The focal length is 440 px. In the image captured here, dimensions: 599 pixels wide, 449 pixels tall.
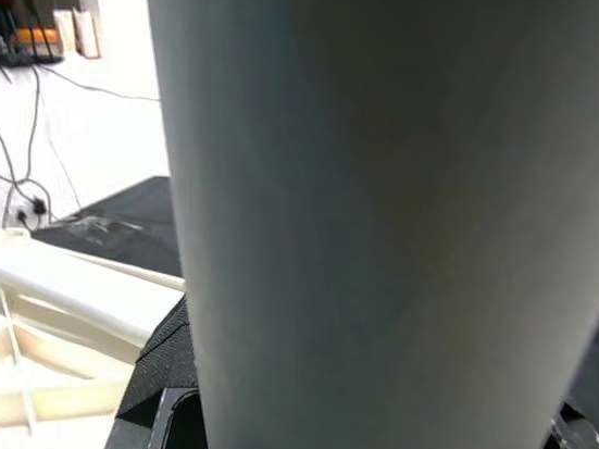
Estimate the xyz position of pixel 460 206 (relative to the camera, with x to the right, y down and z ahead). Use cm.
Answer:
(1.5, -0.2, 4.1)

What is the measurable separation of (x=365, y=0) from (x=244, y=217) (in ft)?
0.08

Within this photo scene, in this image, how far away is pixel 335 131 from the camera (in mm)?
39

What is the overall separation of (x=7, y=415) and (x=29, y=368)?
5.1cm

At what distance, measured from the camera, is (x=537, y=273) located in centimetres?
4.6

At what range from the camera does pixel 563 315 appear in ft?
0.16

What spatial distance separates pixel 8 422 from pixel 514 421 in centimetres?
37.2

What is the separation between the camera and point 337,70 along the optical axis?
3.7cm

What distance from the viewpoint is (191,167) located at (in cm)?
4.8

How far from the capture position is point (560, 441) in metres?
0.06

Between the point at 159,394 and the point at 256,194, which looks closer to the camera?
the point at 256,194

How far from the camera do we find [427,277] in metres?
0.04

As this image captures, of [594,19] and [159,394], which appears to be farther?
[159,394]

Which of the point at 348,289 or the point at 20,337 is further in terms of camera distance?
the point at 20,337

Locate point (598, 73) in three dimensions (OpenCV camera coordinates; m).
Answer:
(0.026, -0.013, 0.038)

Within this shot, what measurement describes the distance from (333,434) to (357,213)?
30mm

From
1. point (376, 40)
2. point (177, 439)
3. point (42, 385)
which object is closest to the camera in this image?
point (376, 40)

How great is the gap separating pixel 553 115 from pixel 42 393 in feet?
1.32

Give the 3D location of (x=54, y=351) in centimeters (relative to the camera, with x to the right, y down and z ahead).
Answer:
(-21.6, 11.2, 37.1)

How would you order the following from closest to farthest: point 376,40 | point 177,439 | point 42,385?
1. point 376,40
2. point 177,439
3. point 42,385

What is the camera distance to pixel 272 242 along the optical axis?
0.04 meters

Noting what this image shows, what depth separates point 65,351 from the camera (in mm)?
369

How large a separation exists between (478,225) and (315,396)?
2.7cm
